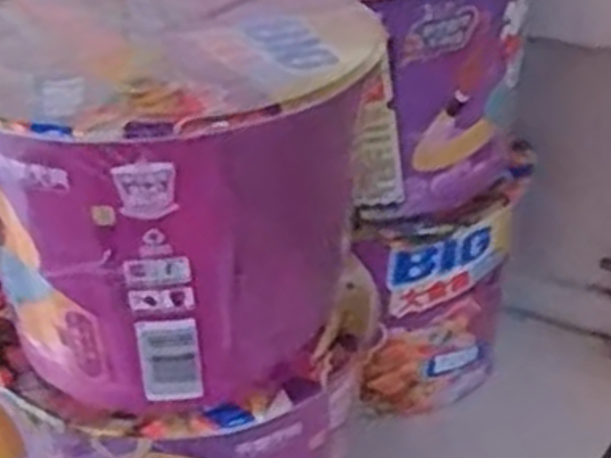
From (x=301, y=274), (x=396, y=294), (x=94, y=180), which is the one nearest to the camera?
(x=94, y=180)

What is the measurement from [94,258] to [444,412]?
0.25 metres

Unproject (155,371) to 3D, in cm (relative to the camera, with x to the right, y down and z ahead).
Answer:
(-4.8, 4.6, 36.1)

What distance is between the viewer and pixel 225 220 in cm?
33.2

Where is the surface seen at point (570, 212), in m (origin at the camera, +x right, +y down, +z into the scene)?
(0.136, -0.009, 0.577)

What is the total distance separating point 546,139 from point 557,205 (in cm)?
3.8

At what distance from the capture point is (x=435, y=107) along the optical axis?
17.95 inches

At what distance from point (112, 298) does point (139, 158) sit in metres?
0.05

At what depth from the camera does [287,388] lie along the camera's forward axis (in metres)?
0.37

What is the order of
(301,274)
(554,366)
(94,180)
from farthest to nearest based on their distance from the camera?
(554,366) → (301,274) → (94,180)

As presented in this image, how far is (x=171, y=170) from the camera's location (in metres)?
0.32

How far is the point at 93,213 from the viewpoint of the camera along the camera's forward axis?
1.062 feet

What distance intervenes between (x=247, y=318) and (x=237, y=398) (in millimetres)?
31

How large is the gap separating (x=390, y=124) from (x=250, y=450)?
0.491 ft

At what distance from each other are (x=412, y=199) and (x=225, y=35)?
133 millimetres

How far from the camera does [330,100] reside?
0.33 metres

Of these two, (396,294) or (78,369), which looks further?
(396,294)

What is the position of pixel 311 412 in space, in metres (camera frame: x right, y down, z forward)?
(0.002, 0.063, 0.382)

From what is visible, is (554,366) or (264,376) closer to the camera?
(264,376)

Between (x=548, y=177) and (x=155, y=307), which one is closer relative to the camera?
(x=155, y=307)

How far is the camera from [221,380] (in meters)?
0.37

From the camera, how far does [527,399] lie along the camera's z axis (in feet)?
1.74

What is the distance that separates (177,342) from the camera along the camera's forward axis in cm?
35.0
